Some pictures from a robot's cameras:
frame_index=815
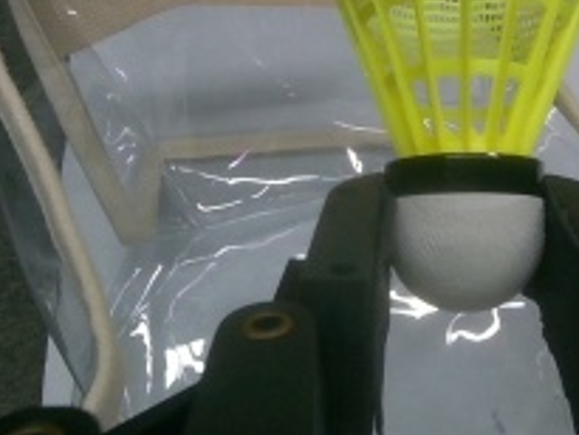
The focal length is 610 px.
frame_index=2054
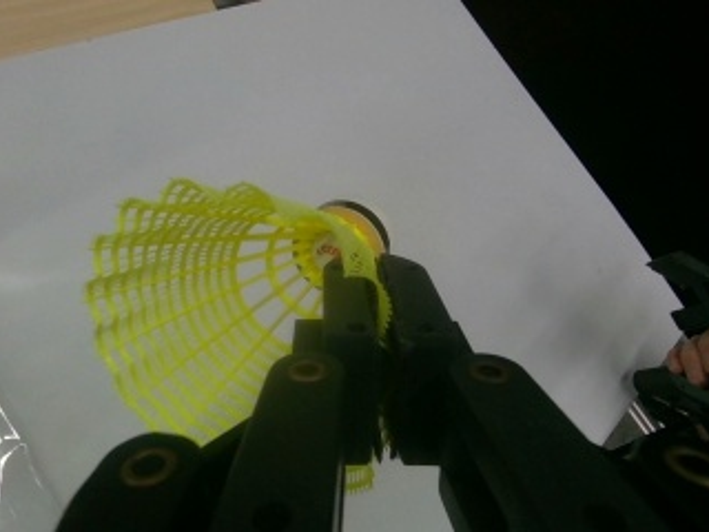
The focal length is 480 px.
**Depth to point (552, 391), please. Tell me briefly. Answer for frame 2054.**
Approximately 425 millimeters.

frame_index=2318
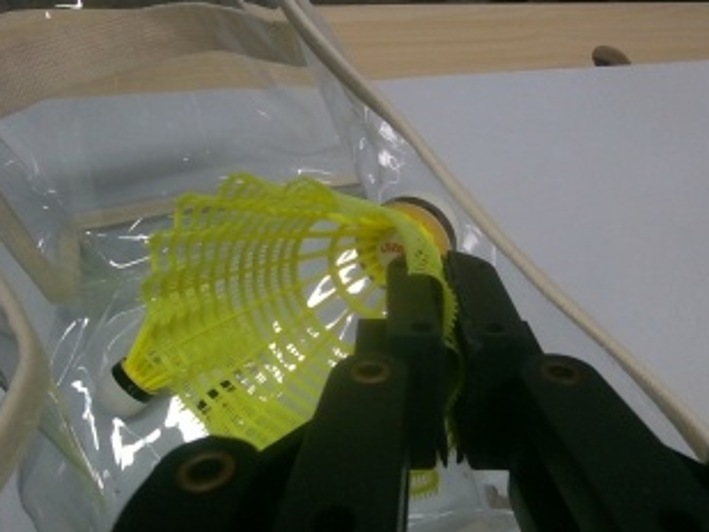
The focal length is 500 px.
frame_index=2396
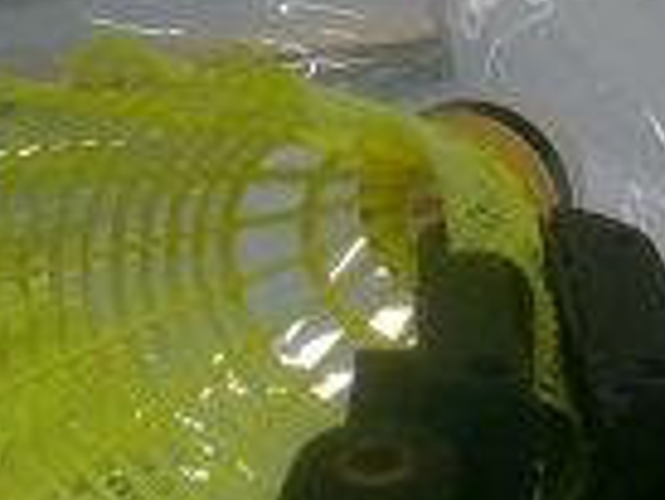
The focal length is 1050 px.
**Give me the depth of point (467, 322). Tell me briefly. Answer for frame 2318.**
Roughly 84 millimeters.

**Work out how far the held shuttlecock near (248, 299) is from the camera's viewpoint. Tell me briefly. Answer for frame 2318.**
182 millimeters from the camera.

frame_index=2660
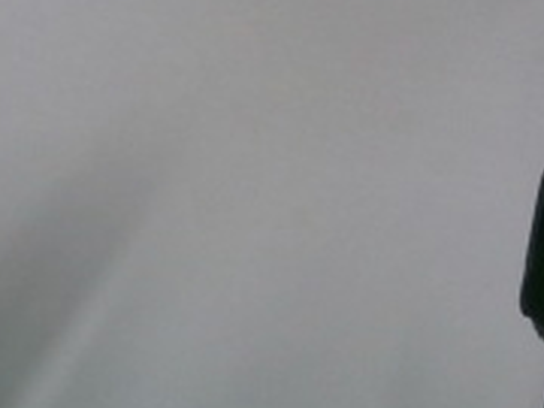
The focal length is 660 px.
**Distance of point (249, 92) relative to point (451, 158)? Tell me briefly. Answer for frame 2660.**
Looks like 88 millimeters.

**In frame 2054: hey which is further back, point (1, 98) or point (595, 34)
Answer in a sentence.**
Point (595, 34) is the more distant one.

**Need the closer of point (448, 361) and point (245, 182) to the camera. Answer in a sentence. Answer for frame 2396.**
Point (448, 361) is in front.

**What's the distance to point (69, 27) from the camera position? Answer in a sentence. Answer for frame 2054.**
The camera is 361 millimeters from point (69, 27).

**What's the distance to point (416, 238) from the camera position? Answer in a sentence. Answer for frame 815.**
Its depth is about 99 millimeters.

